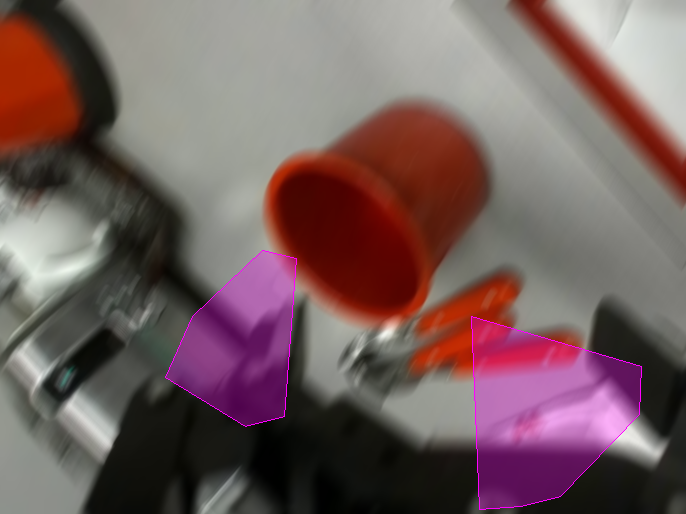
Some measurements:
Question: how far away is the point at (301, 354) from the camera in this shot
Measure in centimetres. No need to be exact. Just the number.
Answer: 13

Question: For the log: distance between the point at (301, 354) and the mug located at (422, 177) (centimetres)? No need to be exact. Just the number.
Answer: 12

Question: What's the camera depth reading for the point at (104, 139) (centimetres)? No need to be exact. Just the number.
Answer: 51

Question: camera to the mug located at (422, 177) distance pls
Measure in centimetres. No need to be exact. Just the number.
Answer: 23

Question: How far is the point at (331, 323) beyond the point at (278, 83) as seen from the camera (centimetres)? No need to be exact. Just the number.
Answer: 13

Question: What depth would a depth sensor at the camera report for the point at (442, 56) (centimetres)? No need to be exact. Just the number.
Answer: 25

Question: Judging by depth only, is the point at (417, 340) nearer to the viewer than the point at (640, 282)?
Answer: no

